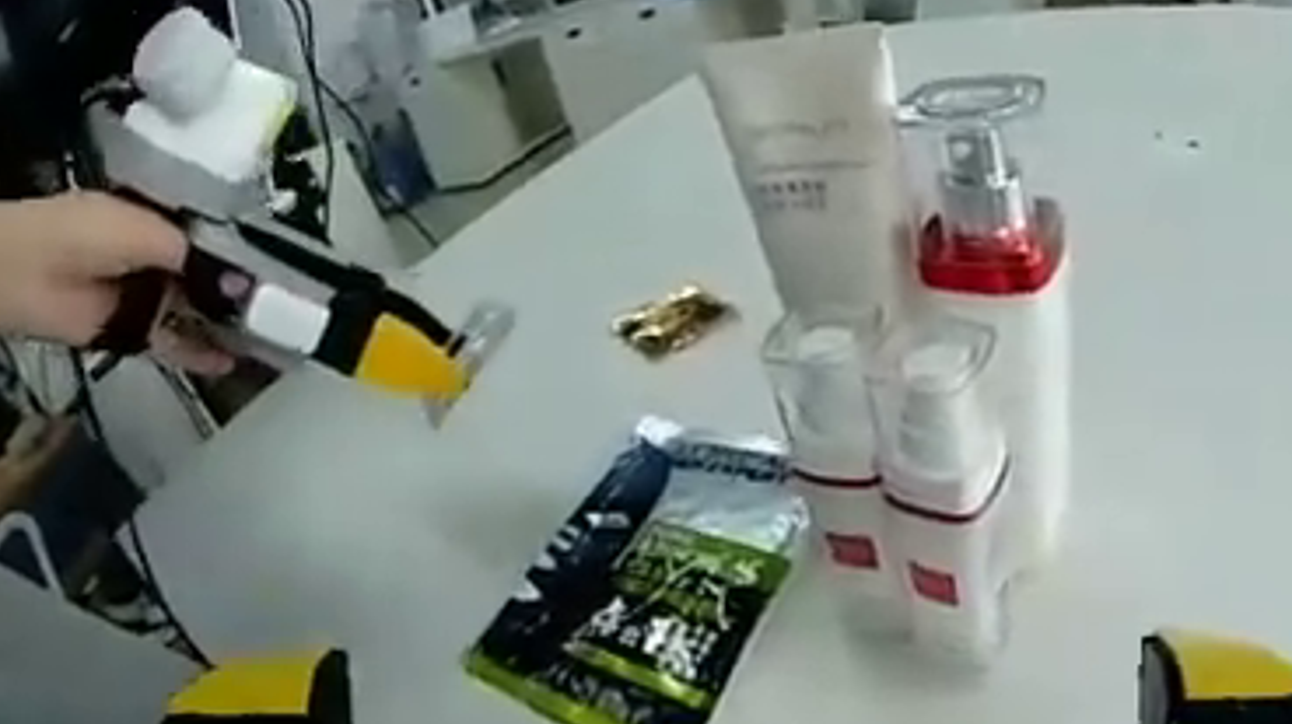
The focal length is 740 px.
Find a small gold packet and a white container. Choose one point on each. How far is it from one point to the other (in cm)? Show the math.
Small gold packet: at (674, 320), depth ≈ 46.3 cm
White container: at (940, 449), depth ≈ 16.6 cm
Difference across the image ≈ 9.5 cm
Depth difference = 46.3 - 16.6 = 29.7 cm
Distance = √(difference across the image² + depth difference²) = √(9.5² + 29.7²) = 31.2 cm
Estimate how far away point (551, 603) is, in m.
0.283
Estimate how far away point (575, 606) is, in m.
0.277
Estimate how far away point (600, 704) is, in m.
0.236
